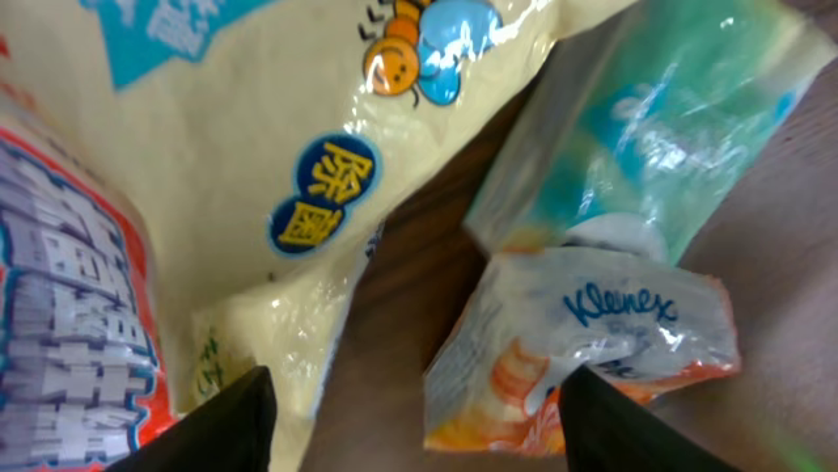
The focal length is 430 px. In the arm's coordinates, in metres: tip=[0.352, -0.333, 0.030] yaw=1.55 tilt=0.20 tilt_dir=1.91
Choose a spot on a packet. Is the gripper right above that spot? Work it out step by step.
Packet: at (571, 307)
Spot straight below the gripper: (393, 301)
Offset right in the image ≈ 0.033 m
Offset up in the image ≈ 0.020 m
Image right, in the arm's axes = (cos(yaw), sin(yaw)) = (cos(1.55), sin(1.55)) = (0.021, 1.000)
Image up, in the arm's axes = (-sin(yaw), cos(yaw)) = (-1.000, 0.021)
Move = offset right × image right + offset up × image up = 0.033 × (0.021, 1.000) + 0.020 × (-1.000, 0.021) = (-0.019, 0.033) m
New position = tip + move = (0.352, -0.333) + (-0.019, 0.033) = (0.333, -0.300) m
Distance to move = √((-0.019)² + 0.033²) = 0.038 m
Lined up (within 0.02 m)? 0.038 ≥ 0.02, so no
